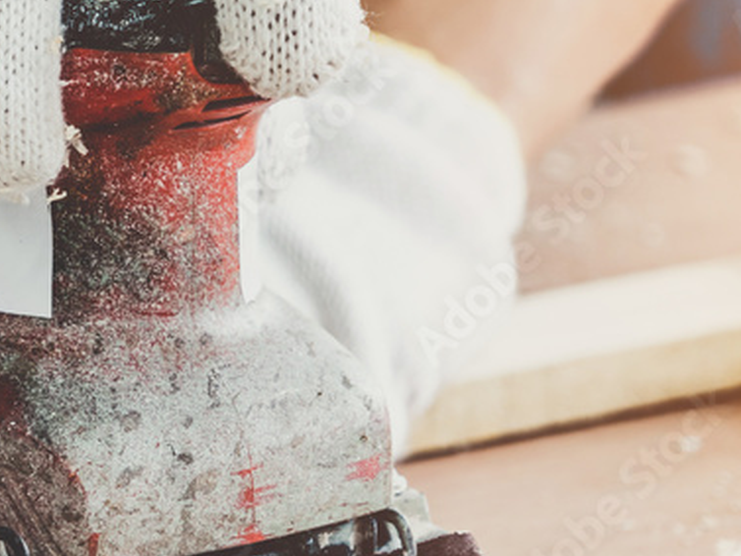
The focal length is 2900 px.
how far away is the electric orbital sander near <99, 397> from the camera in this shot
Tell me briefly. -> About 0.554 m from the camera.
What is the depth value of the white knitted glove near <392, 217>? Tell me briefly. -> 0.685 m.
Which is farther away in this picture, the point at <313, 384> or the point at <557, 18>? Answer in a sentence. -> It would be the point at <557, 18>.
Checking: how far is the point at <138, 77> from my camera right now? Tell me briefly. -> 0.540 m or so.
